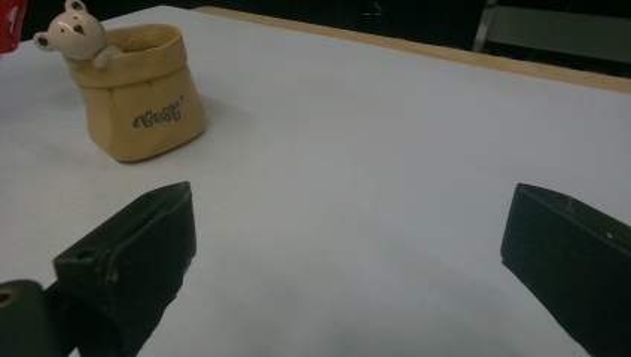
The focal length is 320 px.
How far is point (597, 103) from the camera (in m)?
0.29
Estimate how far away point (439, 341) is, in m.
0.14
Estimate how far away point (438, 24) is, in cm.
166.0
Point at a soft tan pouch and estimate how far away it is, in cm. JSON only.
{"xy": [139, 92], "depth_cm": 21.5}
